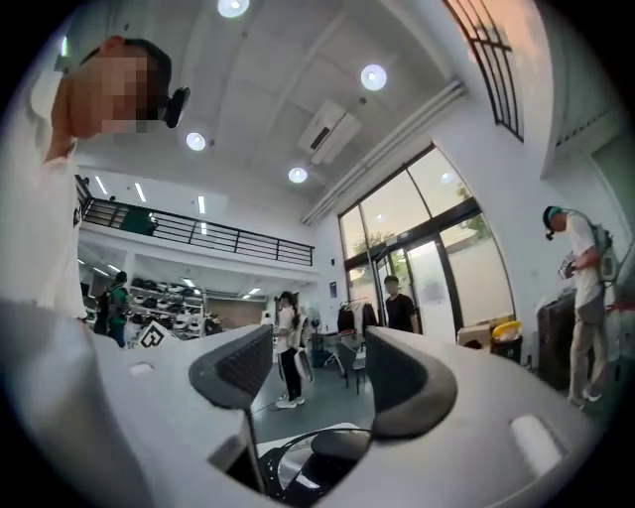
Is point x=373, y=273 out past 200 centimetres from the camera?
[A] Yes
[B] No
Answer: A
